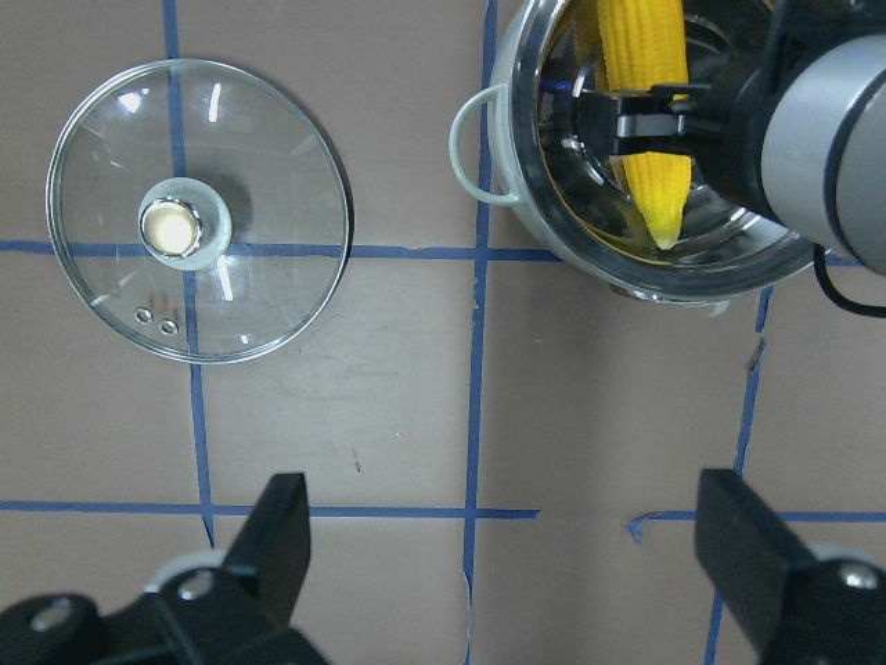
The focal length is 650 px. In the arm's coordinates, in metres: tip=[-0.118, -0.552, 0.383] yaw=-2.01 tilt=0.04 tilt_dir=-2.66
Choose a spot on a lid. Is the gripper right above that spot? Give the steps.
Lid: at (198, 201)
Where the gripper would land: (465, 271)
Offset right in the picture ≈ -0.194 m
Offset up in the picture ≈ 0.063 m
Picture right, in the arm's axes = (cos(yaw), sin(yaw)) = (cos(-2.01), sin(-2.01)) = (-0.425, -0.905)
Picture up, in the arm's axes = (-sin(yaw), cos(yaw)) = (0.905, -0.425)
Move = offset right · picture right + offset up · picture up = -0.194 · (-0.425, -0.905) + 0.063 · (0.905, -0.425) = (0.139, 0.149) m
Goal = tip + move = (-0.118, -0.552) + (0.139, 0.149) = (0.021, -0.403) m
Distance to move = √(0.139² + 0.149²) = 0.204 m
Lined up (within 0.02 m)? 0.204 ≥ 0.02, so no
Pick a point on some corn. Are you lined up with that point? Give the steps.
Corn: at (641, 31)
Where the gripper would land: (465, 271)
Offset right in the picture ≈ 0.110 m
Offset up in the picture ≈ 0.162 m
Picture right, in the arm's axes = (cos(yaw), sin(yaw)) = (cos(-2.01), sin(-2.01)) = (-0.425, -0.905)
Picture up, in the arm's axes = (-sin(yaw), cos(yaw)) = (0.905, -0.425)
Move = offset right · picture right + offset up · picture up = 0.110 · (-0.425, -0.905) + 0.162 · (0.905, -0.425) = (0.100, -0.168) m
Goal = tip + move = (-0.118, -0.552) + (0.100, -0.168) = (-0.018, -0.720) m
Distance to move = √(0.100² + (-0.168)²) = 0.196 m
Lined up (within 0.02 m)? 0.196 ≥ 0.02, so no
